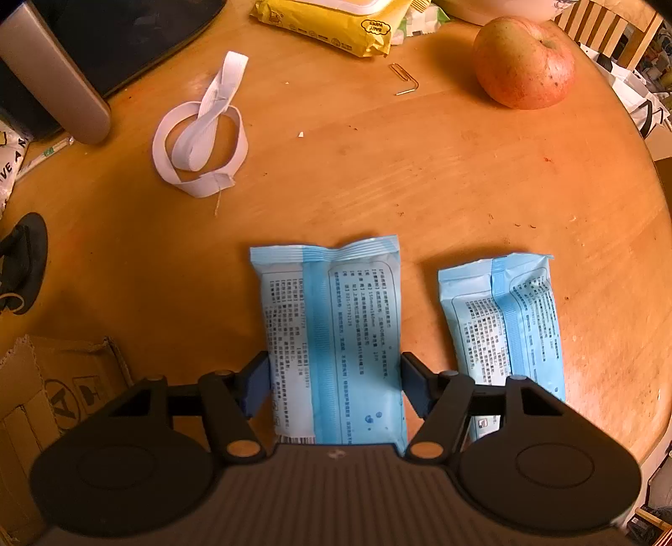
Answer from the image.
Tell me the distance between pixel [539, 198] and pixel [580, 190]. I need it in cm.
Answer: 5.1 cm
What's the z-distance of pixel [556, 81] from the camera in cm?
Answer: 12.6 cm
Depth to pixel [460, 401], please. I need it in cm.
Answer: 7.4 cm
Let me know the depth of pixel [580, 190]. I need it in cm.
Answer: 17.7 cm
Estimate the camera's range to pixel [539, 198]. I need it in cm.
Answer: 17.5 cm
Camera-to-pixel [148, 220] range in cm?
Answer: 17.4 cm
